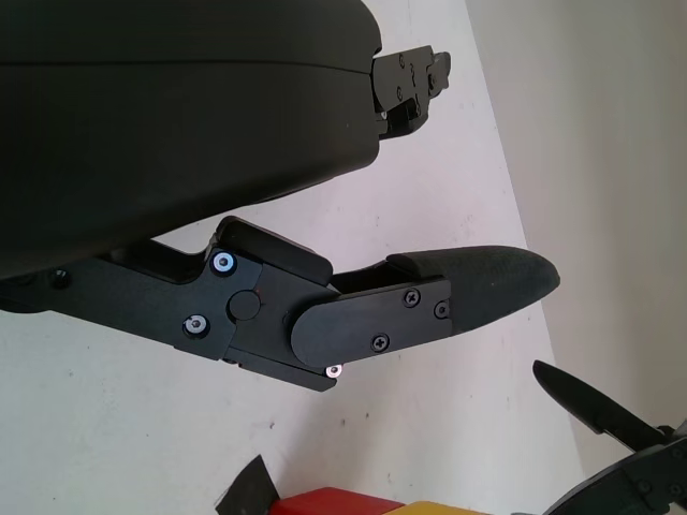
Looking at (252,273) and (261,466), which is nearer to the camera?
(252,273)

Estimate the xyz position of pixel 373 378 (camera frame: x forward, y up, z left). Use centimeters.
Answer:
(30.0, -8.8, -2.2)

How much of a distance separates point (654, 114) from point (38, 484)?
2.221ft

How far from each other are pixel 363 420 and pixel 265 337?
225mm

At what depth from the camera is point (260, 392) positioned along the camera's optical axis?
21.3 centimetres

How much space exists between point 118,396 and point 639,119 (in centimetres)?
64.2

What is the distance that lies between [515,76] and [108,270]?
64.9cm

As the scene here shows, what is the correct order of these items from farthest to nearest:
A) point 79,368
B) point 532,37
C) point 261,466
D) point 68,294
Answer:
point 532,37, point 261,466, point 79,368, point 68,294

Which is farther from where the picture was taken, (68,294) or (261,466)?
(261,466)

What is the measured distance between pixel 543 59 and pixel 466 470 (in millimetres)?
526

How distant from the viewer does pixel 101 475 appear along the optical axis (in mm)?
145

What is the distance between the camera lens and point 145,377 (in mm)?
163

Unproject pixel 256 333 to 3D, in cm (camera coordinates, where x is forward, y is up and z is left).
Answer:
(8.1, -1.5, 1.7)

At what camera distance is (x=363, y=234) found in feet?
1.049

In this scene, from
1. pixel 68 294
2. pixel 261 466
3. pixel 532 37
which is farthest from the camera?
pixel 532 37

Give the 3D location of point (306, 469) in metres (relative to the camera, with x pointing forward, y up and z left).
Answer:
(0.233, -0.120, 0.020)

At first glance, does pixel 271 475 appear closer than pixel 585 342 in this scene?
Yes

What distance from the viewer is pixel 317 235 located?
27.4cm

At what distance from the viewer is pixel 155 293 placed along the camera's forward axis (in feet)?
0.237

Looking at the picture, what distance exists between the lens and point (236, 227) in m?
0.078

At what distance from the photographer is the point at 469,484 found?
0.407 m

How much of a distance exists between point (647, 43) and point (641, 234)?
24.3cm

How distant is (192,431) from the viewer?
0.583 ft
